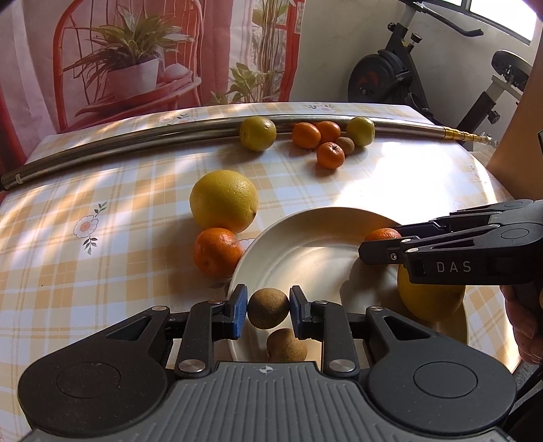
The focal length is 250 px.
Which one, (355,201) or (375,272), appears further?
(355,201)

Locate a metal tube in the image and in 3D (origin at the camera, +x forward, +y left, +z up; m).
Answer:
(101,144), at (0.281, 0.232, 0.107)

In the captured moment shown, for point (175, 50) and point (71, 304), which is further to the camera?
point (175, 50)

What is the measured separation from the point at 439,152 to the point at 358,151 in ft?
0.698

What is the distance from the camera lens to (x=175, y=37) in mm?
499

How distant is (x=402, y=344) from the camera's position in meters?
0.063

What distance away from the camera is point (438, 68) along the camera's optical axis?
94.8 centimetres

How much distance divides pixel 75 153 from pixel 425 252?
40.4 centimetres

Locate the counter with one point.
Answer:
(101, 272)

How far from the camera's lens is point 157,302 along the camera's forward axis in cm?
17.9

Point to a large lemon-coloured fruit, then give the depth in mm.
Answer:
[224,201], 196 mm

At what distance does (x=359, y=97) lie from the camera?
1.272 metres

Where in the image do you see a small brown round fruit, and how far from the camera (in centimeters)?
[268, 308], 13.1 centimeters

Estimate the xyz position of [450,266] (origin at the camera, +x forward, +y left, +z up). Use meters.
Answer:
(0.107, -0.093, -0.023)

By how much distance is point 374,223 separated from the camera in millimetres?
230

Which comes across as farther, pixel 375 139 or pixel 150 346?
pixel 375 139

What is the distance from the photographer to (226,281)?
19.9 centimetres

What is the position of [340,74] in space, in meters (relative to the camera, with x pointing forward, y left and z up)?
(1.347, -0.428, 0.908)

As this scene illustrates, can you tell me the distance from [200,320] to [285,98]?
3.742 feet

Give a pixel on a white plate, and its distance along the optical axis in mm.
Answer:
(306, 225), 222 mm

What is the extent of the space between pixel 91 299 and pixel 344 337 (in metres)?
0.201

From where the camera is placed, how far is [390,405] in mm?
41
